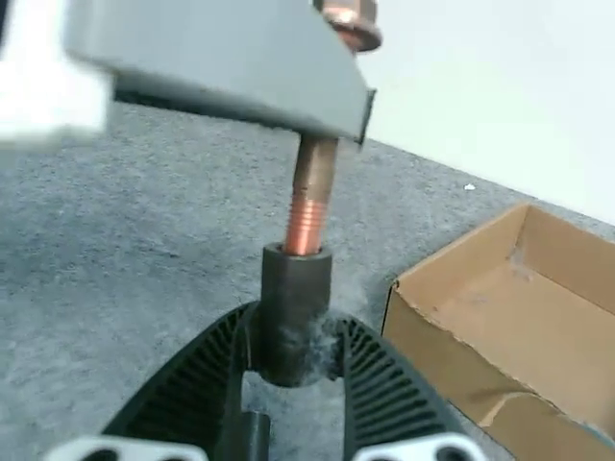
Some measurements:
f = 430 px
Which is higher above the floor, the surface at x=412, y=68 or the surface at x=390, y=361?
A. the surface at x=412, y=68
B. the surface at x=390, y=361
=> B
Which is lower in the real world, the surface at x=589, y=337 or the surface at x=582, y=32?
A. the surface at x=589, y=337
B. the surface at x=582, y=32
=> A
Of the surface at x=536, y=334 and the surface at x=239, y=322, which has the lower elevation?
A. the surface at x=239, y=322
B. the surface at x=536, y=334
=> B
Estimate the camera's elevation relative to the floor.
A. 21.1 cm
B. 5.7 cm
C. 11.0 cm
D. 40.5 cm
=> A
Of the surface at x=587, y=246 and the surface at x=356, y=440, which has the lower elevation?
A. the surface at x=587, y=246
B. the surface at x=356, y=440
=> A
